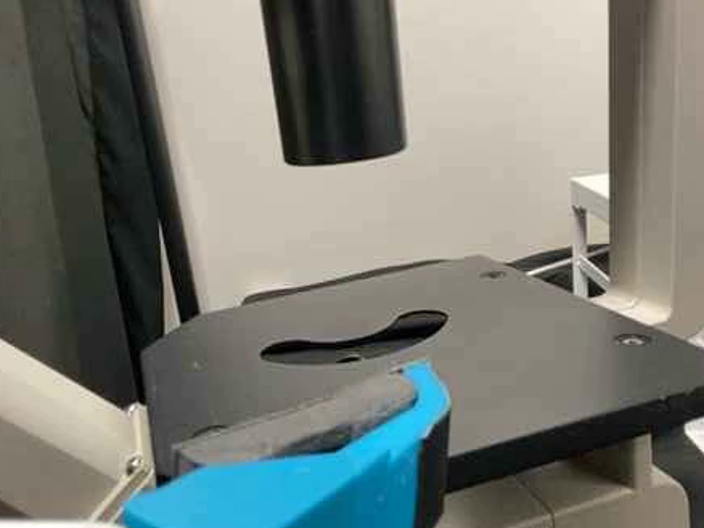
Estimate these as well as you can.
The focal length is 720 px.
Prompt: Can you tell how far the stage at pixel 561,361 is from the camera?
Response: Maybe 24.7 cm.

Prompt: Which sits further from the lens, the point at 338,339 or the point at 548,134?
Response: The point at 548,134 is the farther one.

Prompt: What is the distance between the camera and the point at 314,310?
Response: Depth: 32.3 cm.

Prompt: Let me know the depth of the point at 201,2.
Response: It's 78.3 cm away.

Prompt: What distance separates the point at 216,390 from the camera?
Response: The camera is 25.7 cm from the point at 216,390.

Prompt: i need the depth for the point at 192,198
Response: Around 85.1 cm.

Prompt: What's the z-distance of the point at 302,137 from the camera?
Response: Its depth is about 24.7 cm.

